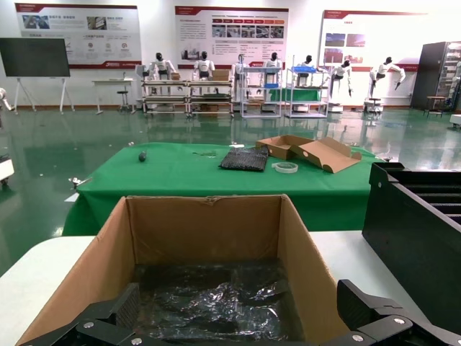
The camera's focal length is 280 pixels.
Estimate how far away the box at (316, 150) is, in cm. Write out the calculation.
Physical size ≈ 41.9 cm
Edges: (269, 138), (357, 162)
Apparent size = √((357 − 269)² + (162 − 138)²) = 91 px
Depth = focal length × physical size ÷ apparent size = 280 × 41.9 ÷ 91 = 128.9 cm
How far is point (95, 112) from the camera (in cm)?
753.4
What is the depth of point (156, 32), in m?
7.32
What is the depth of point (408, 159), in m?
4.22
